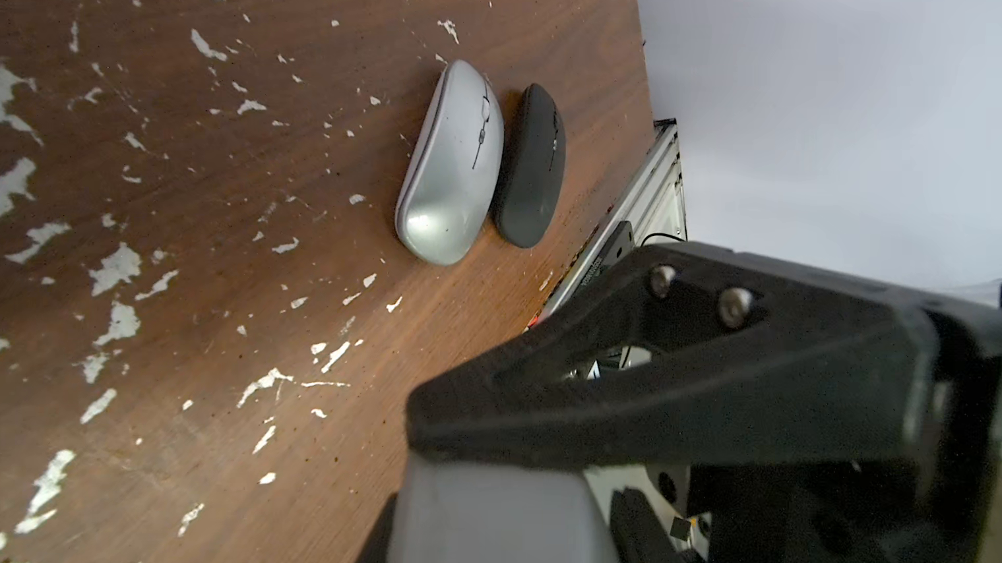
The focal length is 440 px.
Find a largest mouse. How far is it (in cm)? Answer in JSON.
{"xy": [454, 167], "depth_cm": 23.7}
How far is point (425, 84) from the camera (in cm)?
24.5
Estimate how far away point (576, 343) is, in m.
0.094
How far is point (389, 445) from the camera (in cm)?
23.6
